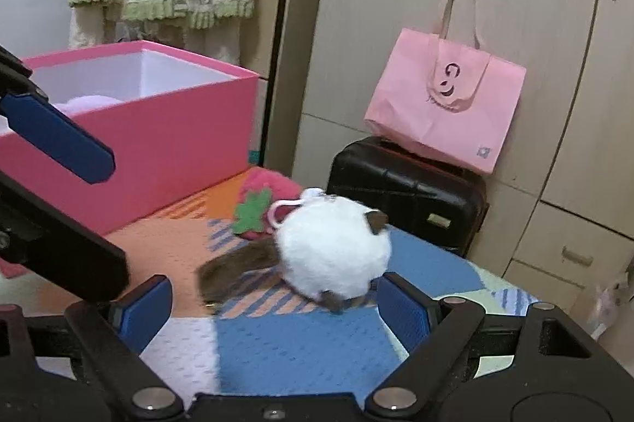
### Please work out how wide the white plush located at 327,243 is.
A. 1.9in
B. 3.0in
B

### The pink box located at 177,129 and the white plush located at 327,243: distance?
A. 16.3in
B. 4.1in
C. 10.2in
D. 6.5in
D

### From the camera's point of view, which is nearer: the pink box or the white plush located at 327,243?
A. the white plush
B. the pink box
A

